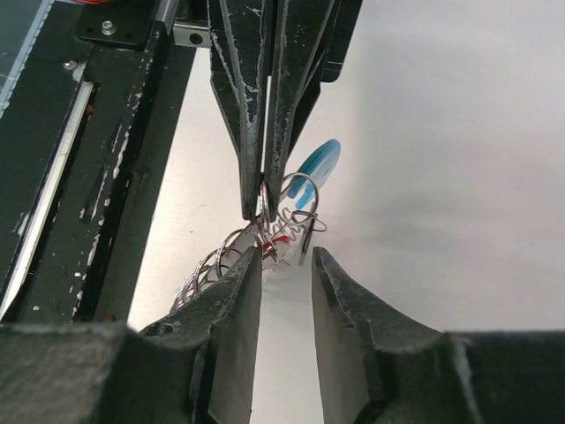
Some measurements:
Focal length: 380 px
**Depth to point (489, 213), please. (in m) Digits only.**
0.352

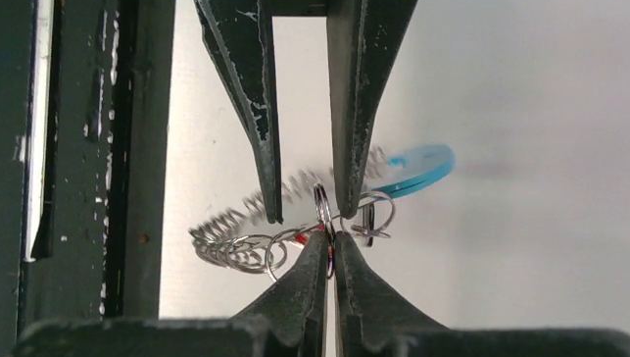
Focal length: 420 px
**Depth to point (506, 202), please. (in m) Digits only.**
0.335

